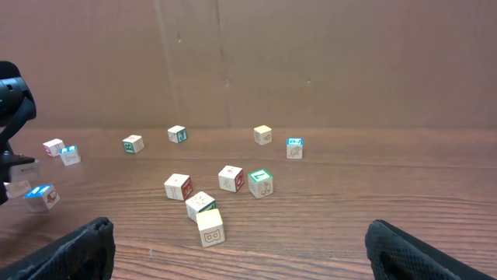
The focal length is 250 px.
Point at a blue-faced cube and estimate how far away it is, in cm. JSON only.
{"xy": [42, 197], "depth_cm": 39.2}
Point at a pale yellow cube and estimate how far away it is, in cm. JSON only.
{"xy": [210, 221], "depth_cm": 31.3}
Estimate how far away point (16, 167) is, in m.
0.313
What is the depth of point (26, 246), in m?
0.339
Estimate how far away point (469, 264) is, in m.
0.268
